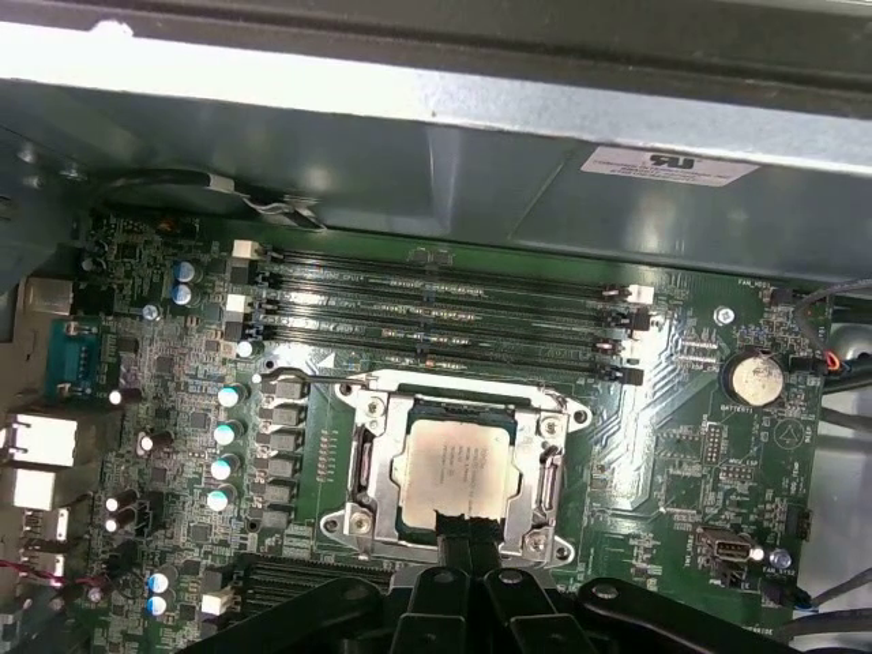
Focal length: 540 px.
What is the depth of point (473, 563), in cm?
12.4
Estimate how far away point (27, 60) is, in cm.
6.8
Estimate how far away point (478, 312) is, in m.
0.217
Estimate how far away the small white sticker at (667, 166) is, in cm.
10.7
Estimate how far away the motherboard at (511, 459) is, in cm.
22.1
